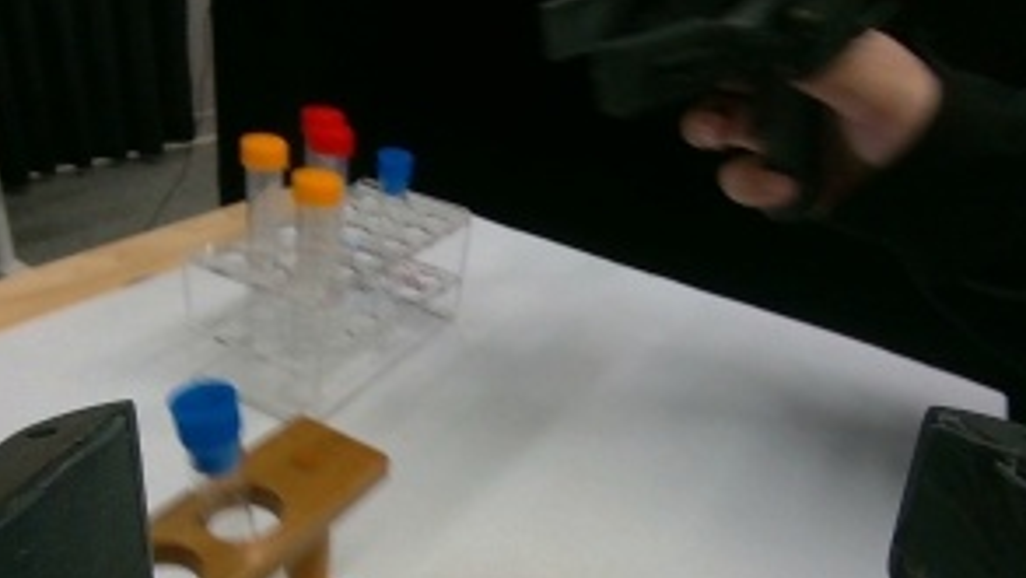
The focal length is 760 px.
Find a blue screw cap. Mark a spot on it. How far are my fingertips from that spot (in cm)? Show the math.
Where the fingertips would meet: at (513, 454), depth ≈ 11.4 cm
Blue screw cap: at (204, 401), depth ≈ 18.1 cm
Ahead = object depth − fingertip depth = 18.1 − 11.4 = 6.7 cm
Right of the fingertips ≈ -6.8 cm
Down from the fingertips ≈ -0.8 cm
Straight-line distance = √(ahead² + right² + down²) = √(6.7² + (-6.8)² + (-0.8)²) = 9.6 cm
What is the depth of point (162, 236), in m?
0.599
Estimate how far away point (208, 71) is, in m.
2.674
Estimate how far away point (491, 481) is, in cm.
36.2
